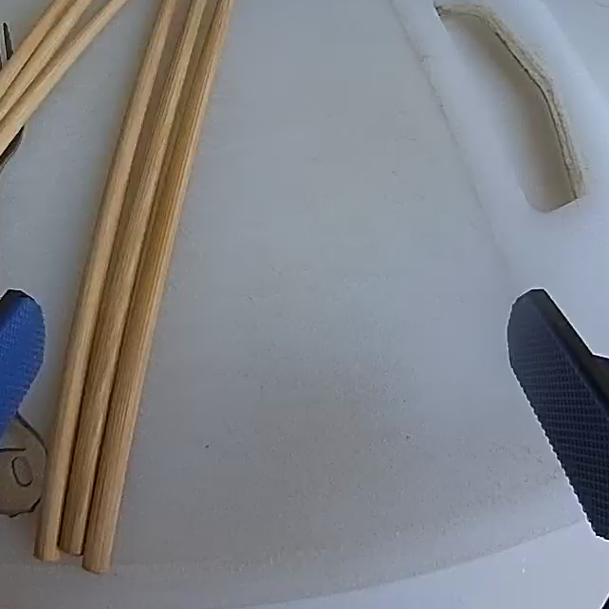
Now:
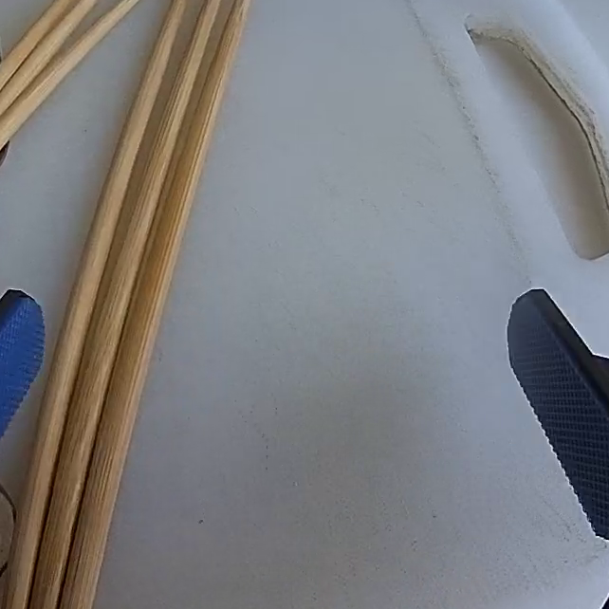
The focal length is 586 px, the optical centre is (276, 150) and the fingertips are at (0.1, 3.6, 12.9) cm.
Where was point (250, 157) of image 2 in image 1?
[240, 133]
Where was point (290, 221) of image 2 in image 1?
[277, 189]
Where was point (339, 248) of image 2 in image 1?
[321, 211]
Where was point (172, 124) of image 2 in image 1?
[169, 106]
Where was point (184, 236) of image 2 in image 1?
[184, 206]
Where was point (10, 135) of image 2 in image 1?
[25, 121]
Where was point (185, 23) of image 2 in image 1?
[177, 12]
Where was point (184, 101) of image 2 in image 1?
[179, 84]
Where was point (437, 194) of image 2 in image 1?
[408, 160]
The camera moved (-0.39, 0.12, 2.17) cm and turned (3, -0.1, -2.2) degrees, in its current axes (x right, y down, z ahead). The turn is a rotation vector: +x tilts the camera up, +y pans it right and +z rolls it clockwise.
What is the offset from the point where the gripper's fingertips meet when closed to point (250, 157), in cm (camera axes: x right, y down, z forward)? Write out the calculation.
In image 1: (240, 133)
Lens distortion: small
With the camera's turn undone = (240, 133) rotated by (-3, 0.1, 2.2) degrees = (241, 162)
Parallax in x = 241 − 250 = -9 px, too small to triangulate
Depth by eye ≈ 16.8 cm
Right of the camera = (x − centre x) × depth / focal length = (250 − 276) × 16.8 / 586 = -0.7 cm
Down from the camera = (y − centre y) × depth / focal length = (157 − 150) × 16.8 / 586 = 0.2 cm
From the fingertips = (right, down, depth) − fingertips = (-0.7, 0.2, 16.8) − (0.1, 3.6, 12.9) = (-0.8, -3.4, 3.9) cm
Between the fingers? no
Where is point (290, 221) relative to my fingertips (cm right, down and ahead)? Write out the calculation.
In image 1: (277, 189)
Lens distortion: small
With the camera's turn undone = (277, 189) rotated by (-3, 0.1, 2.2) degrees = (276, 220)
Parallax in x = 276 − 290 = -14 px
Pixels from centre = 276 − 276 = 0 px
Depth = (focal length × move right − pixels from centre × move ahead) / parallax = (586 × (-0.39) − 0 × 2.17) / (-14) = (-228.54 − 0) / (-14) = -228.54 / (-14) = 16.3 cm
Right of the camera = (x − centre x) × depth / focal length = (290 − 276) × 16.3 / 586 = 0.4 cm
Down from the camera = (y − centre y) × depth / focal length = (221 − 150) × 16.3 / 586 = 2.0 cm
From the fingertips = (right, down, depth) − fingertips = (0.4, 2.0, 16.3) − (0.1, 3.6, 12.9) = (0.3, -1.6, 3.4) cm
Between the fingers? no
